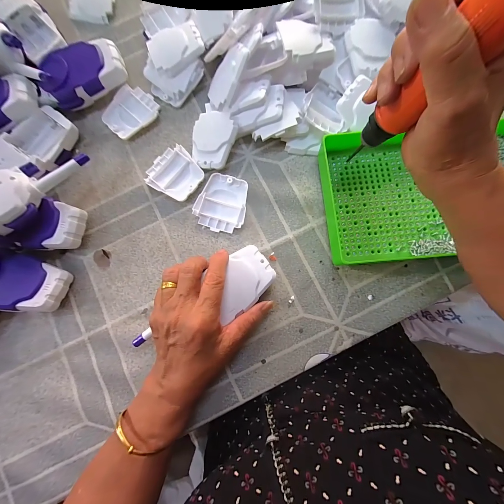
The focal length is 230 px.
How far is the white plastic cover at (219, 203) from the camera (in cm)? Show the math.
Edge pixels: (217, 172), (217, 232)
True size ≈ 7.3 cm
Size in pixels = 232 - 172 = 60 px
Distance from the camera = focal length × true size / size in pixels = 230 × 7.3 / 60 = 28.0 cm
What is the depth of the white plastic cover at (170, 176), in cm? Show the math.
Edge pixels: (184, 148), (150, 187)
True size ≈ 6.4 cm
Size in pixels = √((184 - 150)² + (187 - 148)²) = 52 px
Distance from the camera = focal length × true size / size in pixels = 230 × 6.4 / 52 = 28.3 cm
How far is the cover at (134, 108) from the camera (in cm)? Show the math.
Edge pixels: (111, 130), (148, 93)
True size ≈ 6.8 cm
Size in pixels = √((148 - 111)² + (130 - 93)²) = 52 px
Distance from the camera = focal length × true size / size in pixels = 230 × 6.8 / 52 = 30.1 cm
